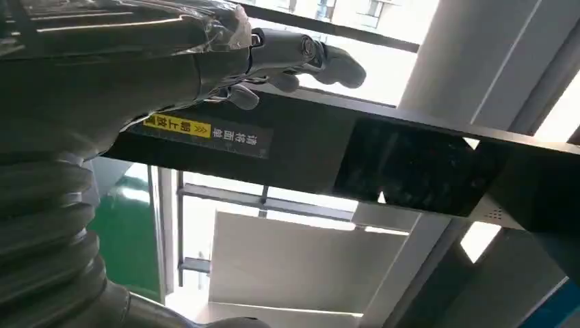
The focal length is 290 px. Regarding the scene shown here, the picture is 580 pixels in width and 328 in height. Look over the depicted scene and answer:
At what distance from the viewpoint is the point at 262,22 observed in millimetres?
2422
